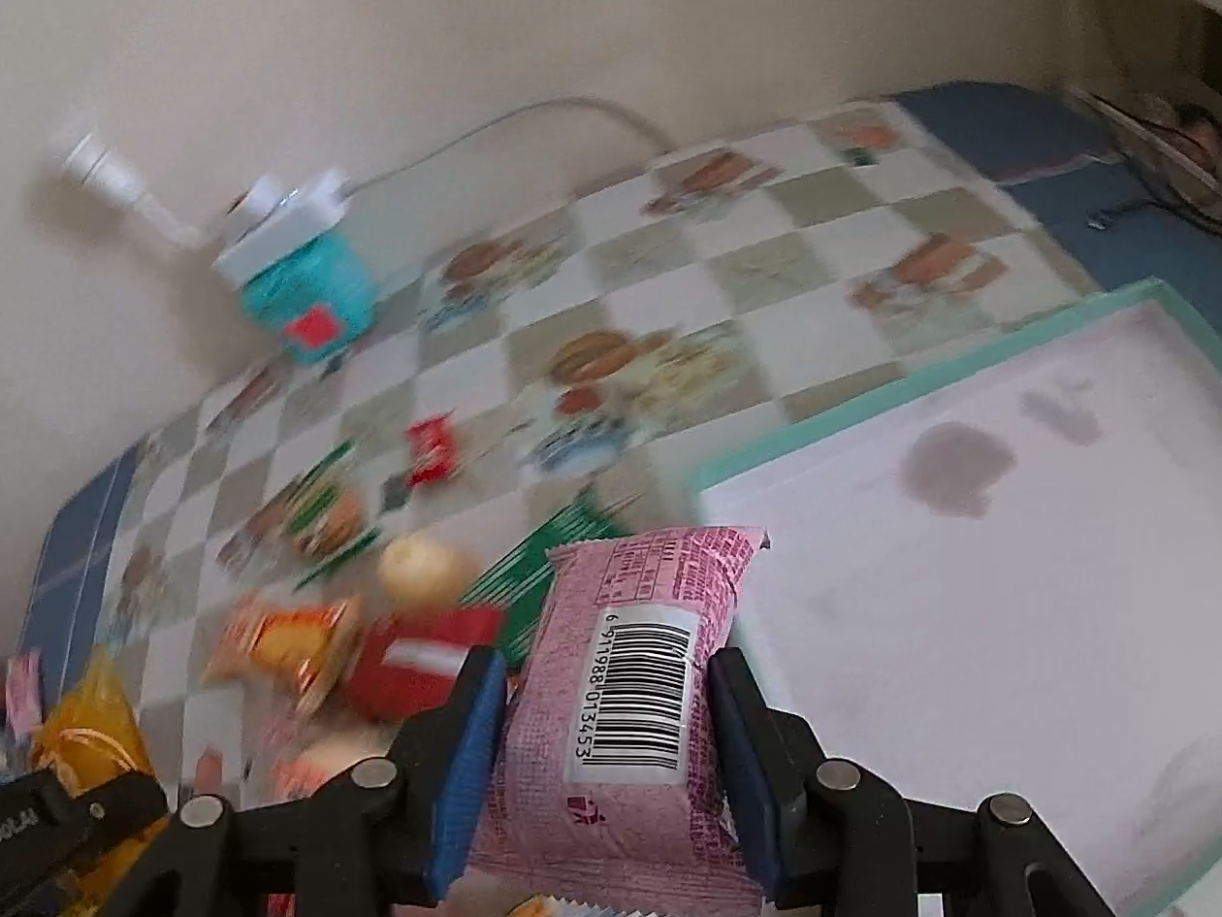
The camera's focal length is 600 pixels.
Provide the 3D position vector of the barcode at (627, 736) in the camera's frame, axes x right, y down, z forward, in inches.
(0.2, 1.6, 3.9)
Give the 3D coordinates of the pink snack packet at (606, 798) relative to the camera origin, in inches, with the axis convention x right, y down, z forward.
(0.1, 2.0, 3.7)
